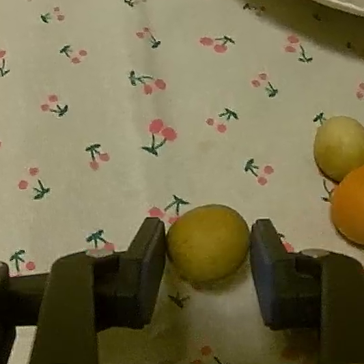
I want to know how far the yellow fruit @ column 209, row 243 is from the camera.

155 mm

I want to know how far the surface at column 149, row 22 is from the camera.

251 mm

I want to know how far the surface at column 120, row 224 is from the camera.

193 mm

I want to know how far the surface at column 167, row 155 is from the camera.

212 mm

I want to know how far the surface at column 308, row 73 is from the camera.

243 mm

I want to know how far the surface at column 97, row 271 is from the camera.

112 mm

